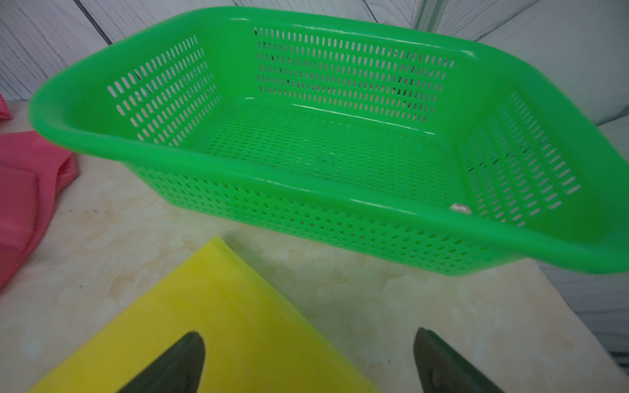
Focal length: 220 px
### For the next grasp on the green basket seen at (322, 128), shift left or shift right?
right

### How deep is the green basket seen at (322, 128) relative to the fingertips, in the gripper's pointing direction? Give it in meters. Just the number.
0.233

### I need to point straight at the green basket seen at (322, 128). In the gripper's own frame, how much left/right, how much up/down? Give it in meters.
right: 0.013, up: 0.044

